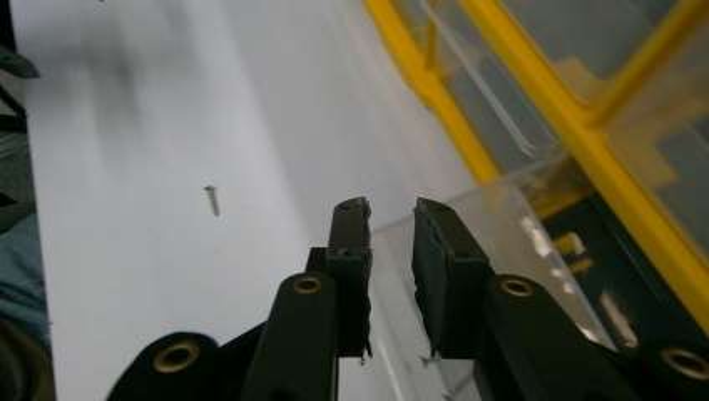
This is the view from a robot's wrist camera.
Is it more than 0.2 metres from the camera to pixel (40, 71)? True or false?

true

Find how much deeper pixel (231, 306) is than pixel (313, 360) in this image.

roughly 0.196 metres

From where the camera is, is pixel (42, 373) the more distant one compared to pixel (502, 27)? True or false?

true

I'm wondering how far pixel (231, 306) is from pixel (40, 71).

roughly 0.328 metres

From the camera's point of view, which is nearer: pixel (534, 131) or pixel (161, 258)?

pixel (534, 131)

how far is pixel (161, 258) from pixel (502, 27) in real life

roughly 0.266 metres

